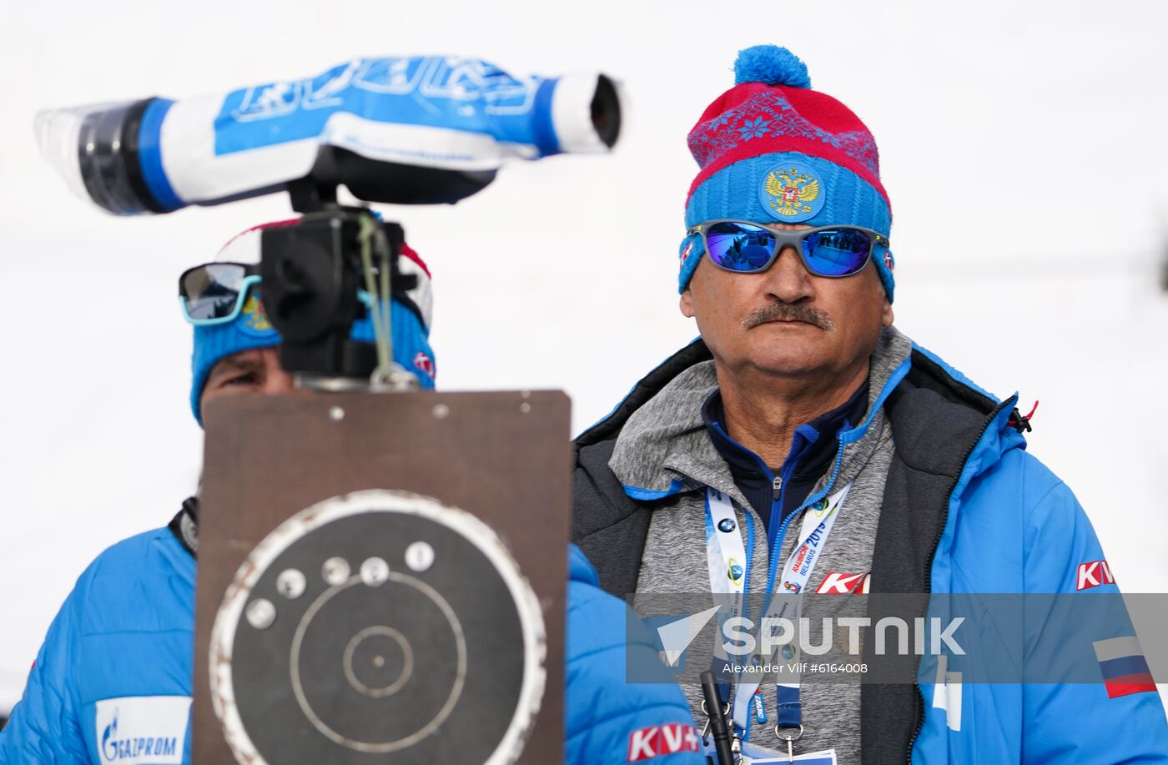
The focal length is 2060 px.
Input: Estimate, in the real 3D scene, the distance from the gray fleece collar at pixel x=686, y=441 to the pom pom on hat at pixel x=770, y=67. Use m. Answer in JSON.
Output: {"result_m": 0.3}
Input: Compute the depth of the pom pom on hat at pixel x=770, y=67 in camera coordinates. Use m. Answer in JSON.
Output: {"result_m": 1.7}
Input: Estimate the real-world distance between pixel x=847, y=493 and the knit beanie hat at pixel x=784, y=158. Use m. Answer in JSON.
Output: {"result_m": 0.3}
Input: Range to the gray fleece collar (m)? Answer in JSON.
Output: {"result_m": 1.6}
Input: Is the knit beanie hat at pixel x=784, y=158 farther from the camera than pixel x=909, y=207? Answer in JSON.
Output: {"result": false}
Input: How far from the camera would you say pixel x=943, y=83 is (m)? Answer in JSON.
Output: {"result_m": 2.0}
